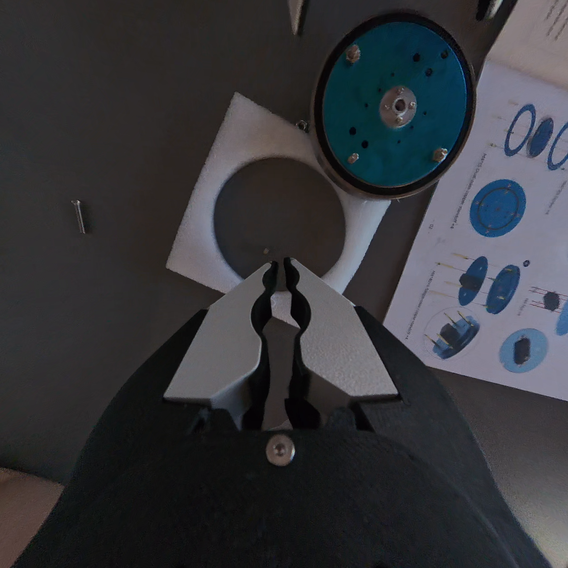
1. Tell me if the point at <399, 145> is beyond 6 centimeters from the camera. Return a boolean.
true
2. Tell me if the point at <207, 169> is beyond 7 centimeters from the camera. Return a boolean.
true
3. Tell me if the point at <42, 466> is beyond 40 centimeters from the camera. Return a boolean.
false
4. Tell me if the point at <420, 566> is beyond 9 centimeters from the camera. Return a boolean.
false
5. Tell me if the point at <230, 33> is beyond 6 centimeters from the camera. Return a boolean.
true
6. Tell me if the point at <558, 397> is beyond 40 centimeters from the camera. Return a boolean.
false
